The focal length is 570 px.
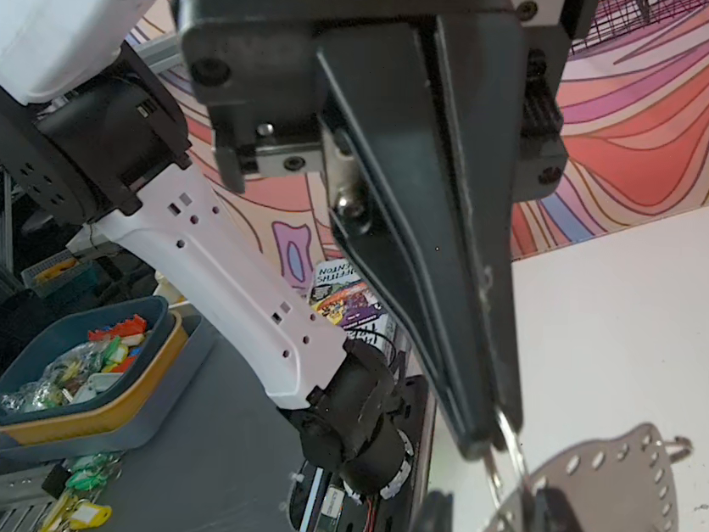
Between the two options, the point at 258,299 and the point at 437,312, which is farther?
the point at 258,299

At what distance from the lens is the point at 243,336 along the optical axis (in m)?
0.480

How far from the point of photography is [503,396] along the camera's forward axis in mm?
107

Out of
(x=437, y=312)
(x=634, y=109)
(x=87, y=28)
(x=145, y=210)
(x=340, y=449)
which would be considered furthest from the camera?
(x=634, y=109)

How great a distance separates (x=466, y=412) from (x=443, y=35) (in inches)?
2.93

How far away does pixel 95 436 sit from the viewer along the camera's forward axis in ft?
2.637

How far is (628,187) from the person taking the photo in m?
0.679

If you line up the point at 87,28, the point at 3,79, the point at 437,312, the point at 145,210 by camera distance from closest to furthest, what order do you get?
1. the point at 437,312
2. the point at 87,28
3. the point at 3,79
4. the point at 145,210

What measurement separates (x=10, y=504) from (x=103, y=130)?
609 millimetres

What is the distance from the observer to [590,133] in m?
0.650

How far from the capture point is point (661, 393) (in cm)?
48.1

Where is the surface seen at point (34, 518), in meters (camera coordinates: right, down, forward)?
(-0.360, 0.272, 0.820)

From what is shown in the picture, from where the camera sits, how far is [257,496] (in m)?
0.654

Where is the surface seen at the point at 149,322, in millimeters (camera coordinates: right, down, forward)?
(-265, 66, 883)

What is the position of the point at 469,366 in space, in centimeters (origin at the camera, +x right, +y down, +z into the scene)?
(2.2, 1.8, 10.7)

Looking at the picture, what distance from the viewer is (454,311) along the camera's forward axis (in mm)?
109

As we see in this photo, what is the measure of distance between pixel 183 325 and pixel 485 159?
819 millimetres

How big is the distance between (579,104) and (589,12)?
54.0cm

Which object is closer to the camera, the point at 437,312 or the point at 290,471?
the point at 437,312

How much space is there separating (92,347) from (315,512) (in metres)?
0.431

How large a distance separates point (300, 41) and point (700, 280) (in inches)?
22.03

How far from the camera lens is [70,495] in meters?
0.801

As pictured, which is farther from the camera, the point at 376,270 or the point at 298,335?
the point at 298,335
